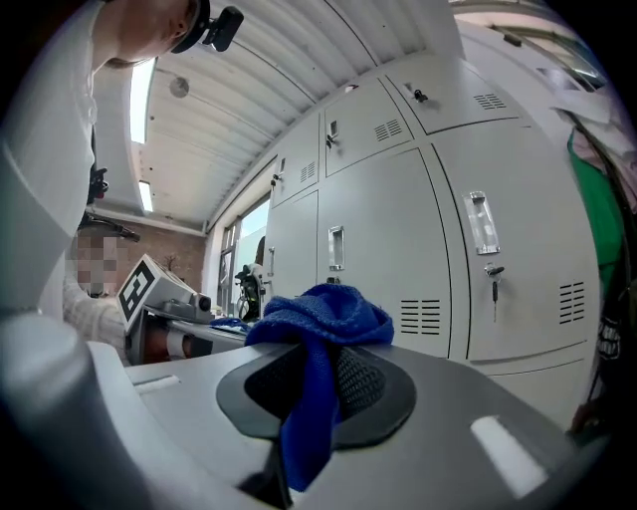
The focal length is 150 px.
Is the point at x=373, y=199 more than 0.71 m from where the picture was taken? no
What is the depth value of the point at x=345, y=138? Maybe 40.1 cm.
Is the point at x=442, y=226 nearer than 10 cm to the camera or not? no
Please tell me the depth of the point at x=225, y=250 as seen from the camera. That's 333.9 cm.
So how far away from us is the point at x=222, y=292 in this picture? That's 323.2 cm.
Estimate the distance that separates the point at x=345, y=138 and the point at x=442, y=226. 39.2 cm
